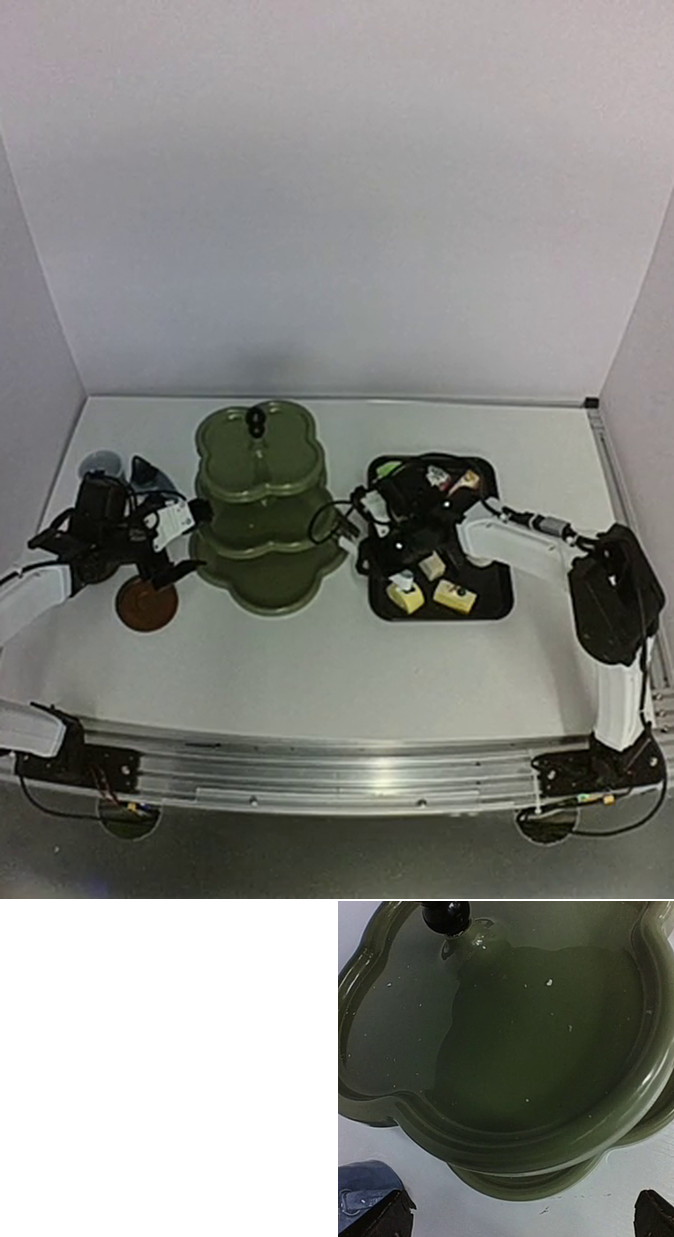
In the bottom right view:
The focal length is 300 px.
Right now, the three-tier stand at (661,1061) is 67 millimeters from the gripper tips.
